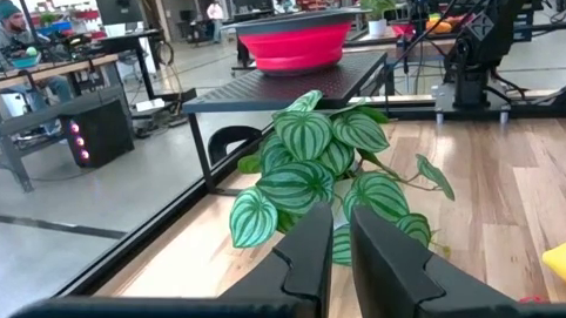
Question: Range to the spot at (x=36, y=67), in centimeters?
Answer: The depth is 322.2 centimeters.

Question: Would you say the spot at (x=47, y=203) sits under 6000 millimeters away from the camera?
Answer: yes

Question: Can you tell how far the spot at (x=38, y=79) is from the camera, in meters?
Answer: Depth: 3.068 meters.

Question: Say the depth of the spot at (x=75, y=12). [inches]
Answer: It's about 166.5 inches away.

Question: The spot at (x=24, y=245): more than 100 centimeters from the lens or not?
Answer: yes

